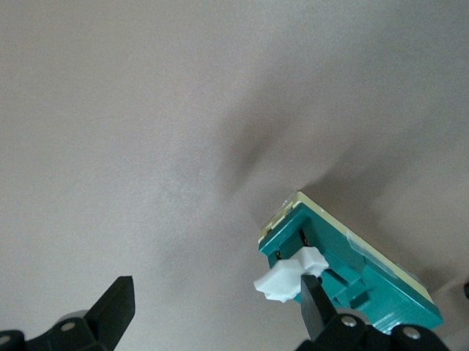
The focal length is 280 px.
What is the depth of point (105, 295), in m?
0.126
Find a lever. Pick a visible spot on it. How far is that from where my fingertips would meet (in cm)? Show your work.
Where the fingertips would meet: at (217, 279), depth ≈ 16.4 cm
Lever: at (286, 276), depth ≈ 14.8 cm
Ahead = object depth - fingertip depth = 14.8 - 16.4 = -1.6 cm
Right of the fingertips ≈ 3.7 cm
Down from the fingertips ≈ -0.7 cm
Straight-line distance = √(ahead² + right² + down²) = √((-1.6)² + 3.7² + (-0.7)²) = 4.1 cm
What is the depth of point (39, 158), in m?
0.225
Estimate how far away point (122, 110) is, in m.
0.196
